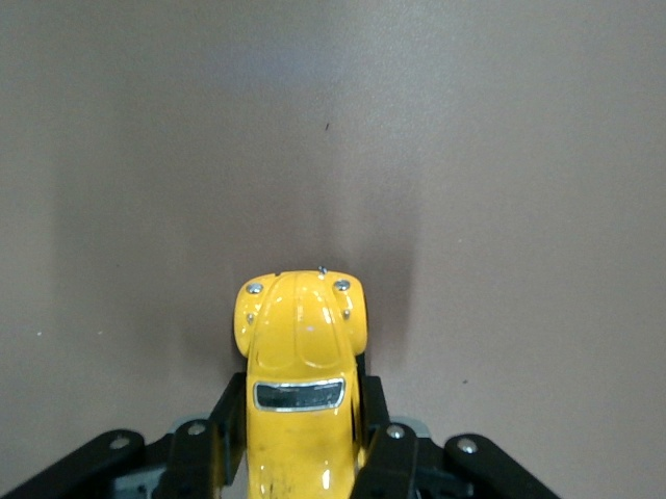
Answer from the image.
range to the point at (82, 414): 6in
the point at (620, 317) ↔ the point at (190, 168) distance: 7in
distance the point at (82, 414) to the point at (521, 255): 7in
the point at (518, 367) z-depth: 7in
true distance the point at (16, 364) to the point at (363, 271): 5in
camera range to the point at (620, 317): 7in
